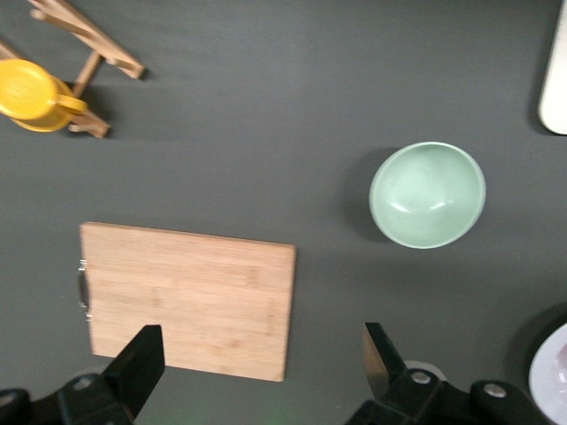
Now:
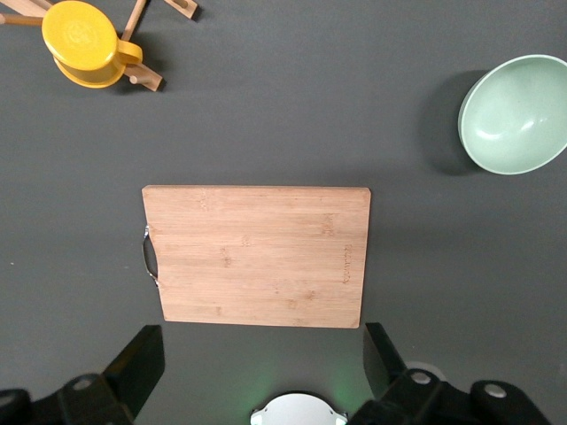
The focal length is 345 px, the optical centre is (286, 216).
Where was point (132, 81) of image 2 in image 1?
[73, 129]
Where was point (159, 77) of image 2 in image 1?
[106, 125]
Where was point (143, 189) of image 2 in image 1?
[82, 225]
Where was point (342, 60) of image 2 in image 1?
[272, 127]
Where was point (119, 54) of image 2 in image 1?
[59, 106]
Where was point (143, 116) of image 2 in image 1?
[88, 158]
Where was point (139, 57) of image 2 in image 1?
[80, 109]
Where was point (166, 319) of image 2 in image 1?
[94, 352]
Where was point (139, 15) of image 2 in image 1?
[93, 70]
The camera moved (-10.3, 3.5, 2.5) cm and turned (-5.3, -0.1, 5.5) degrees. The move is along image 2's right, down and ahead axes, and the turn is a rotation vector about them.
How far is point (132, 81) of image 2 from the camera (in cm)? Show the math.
In image 1: (73, 129)
Lens distortion: small
Without the rotation = (73, 129) rotated by (5.3, 0.1, -5.5) degrees = (59, 116)
Disparity in x = 59 − 132 = -73 px
Pixels from centre = 59 − 286 = -227 px
Depth = (focal length × move right − pixels from centre × move ahead) / disparity = (345 × (-10.3) − (-227) × 2.5) / (-73) = (-3553.5 − (-567.5)) / (-73) = -2986 / (-73) = 40.9 cm
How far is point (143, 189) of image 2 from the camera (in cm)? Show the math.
In image 1: (82, 225)
Lens distortion: small
Without the rotation = (82, 225) rotated by (5.3, 0.1, -5.5) degrees = (83, 213)
Disparity in x = 83 − 143 = -60 px
Pixels from centre = 83 − 286 = -203 px
Depth = (focal length × move right − pixels from centre × move ahead) / disparity = (345 × (-10.3) − (-203) × 2.5) / (-60) = (-3553.5 − (-507.5)) / (-60) = -3046 / (-60) = 50.8 cm
